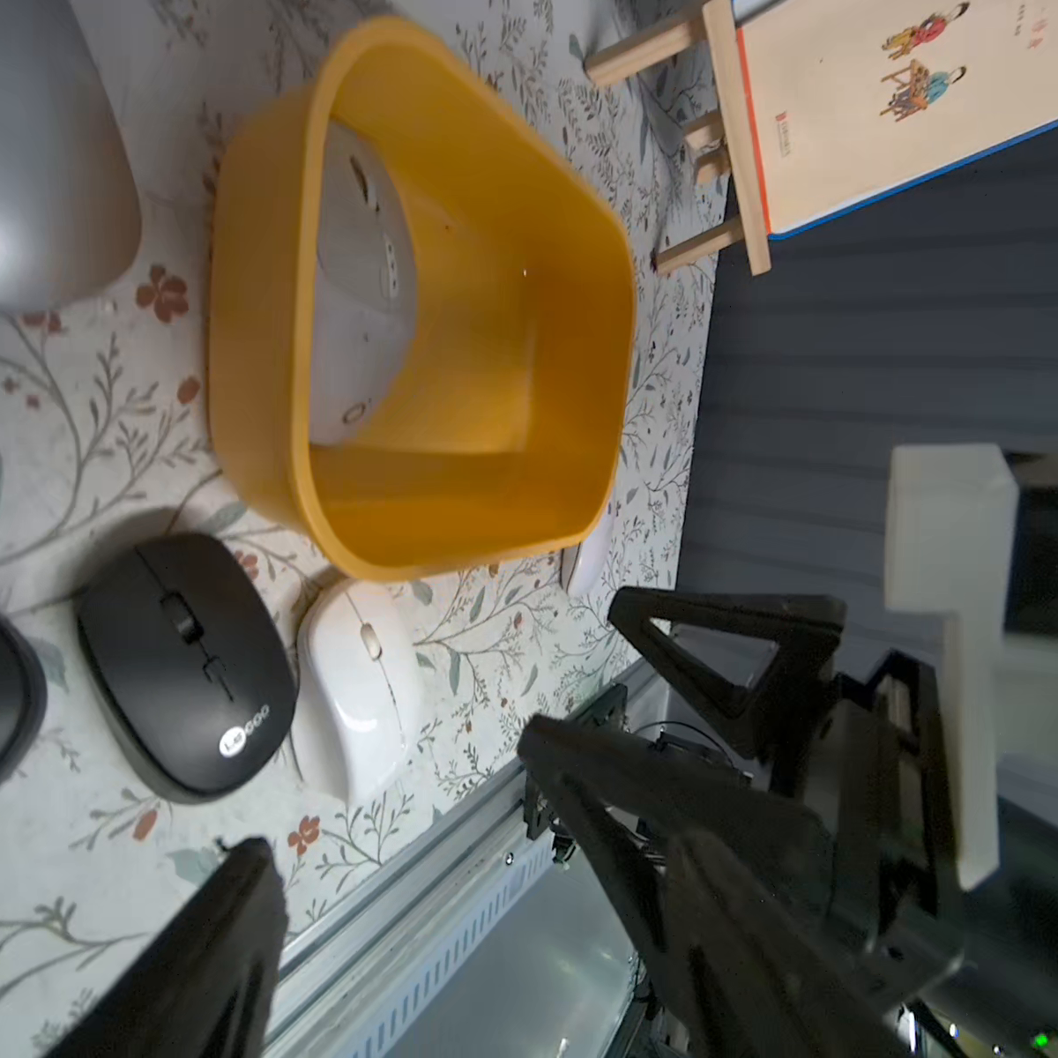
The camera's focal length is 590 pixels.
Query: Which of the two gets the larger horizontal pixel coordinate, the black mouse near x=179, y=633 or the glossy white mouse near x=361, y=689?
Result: The glossy white mouse.
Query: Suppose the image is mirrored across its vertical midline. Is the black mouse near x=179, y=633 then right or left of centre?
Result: Right.
